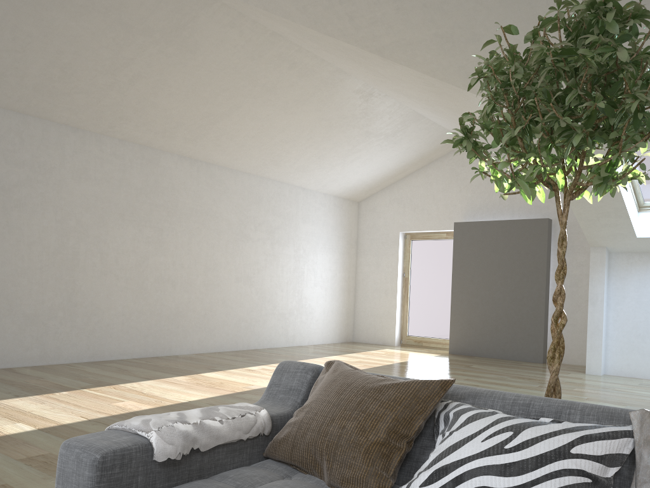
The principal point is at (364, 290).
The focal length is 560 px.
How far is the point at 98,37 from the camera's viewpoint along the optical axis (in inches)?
213

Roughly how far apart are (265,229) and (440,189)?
324 cm

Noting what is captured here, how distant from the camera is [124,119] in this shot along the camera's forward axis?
22.0ft

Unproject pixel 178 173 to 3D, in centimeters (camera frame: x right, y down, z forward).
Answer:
(-257, -162, 777)

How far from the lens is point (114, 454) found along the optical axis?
4.73 ft

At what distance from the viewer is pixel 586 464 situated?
51.3 inches

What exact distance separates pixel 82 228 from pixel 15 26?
2.35 meters

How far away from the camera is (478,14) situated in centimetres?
451

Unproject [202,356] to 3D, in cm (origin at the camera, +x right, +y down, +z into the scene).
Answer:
(-225, 91, 786)

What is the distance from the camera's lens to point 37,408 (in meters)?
4.22

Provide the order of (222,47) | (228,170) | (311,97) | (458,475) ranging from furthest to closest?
(228,170)
(311,97)
(222,47)
(458,475)

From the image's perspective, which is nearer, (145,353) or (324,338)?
(145,353)

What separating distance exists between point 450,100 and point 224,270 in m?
4.19

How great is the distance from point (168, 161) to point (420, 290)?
5033 mm

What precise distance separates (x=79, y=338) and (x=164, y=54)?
340 cm

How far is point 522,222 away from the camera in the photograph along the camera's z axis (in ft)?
29.3

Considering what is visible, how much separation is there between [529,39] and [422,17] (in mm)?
3019

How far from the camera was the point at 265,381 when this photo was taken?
19.4 ft

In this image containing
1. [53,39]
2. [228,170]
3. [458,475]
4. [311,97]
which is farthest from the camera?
[228,170]

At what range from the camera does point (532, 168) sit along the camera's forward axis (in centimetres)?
189

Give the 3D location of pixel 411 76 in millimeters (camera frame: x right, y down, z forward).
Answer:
(474, -2159, 5683)

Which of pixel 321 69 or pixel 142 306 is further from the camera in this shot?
pixel 142 306

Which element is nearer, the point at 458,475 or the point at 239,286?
the point at 458,475
